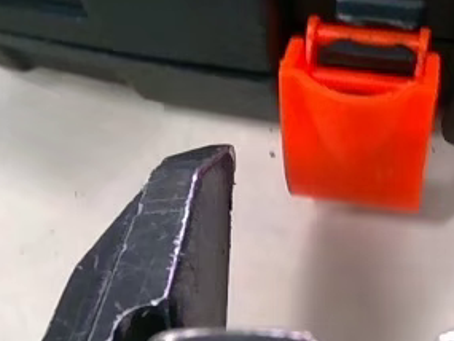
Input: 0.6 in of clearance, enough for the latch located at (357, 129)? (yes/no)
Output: No
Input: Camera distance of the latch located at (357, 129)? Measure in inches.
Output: Its depth is about 4.5 in.
